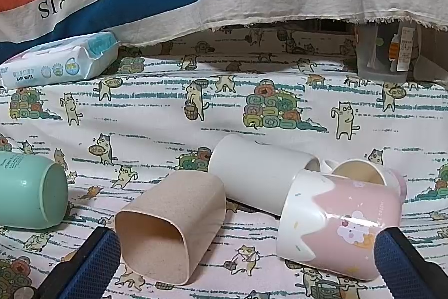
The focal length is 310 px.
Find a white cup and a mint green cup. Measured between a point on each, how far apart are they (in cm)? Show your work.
White cup: pixel (257, 173), depth ≈ 33.0 cm
Mint green cup: pixel (22, 189), depth ≈ 25.3 cm
Gap across the image ≈ 24.6 cm
Depth gap = 33.0 − 25.3 = 7.7 cm
Distance = √(gap across the image² + depth gap²) = √(24.6² + 7.7²) = 25.8 cm
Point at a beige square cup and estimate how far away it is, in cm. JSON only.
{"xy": [149, 243], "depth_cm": 28.2}
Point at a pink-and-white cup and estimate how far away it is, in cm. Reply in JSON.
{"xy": [332, 216], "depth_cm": 22.1}
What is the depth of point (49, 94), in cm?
40.3
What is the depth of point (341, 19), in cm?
38.3
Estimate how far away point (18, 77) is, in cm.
39.2
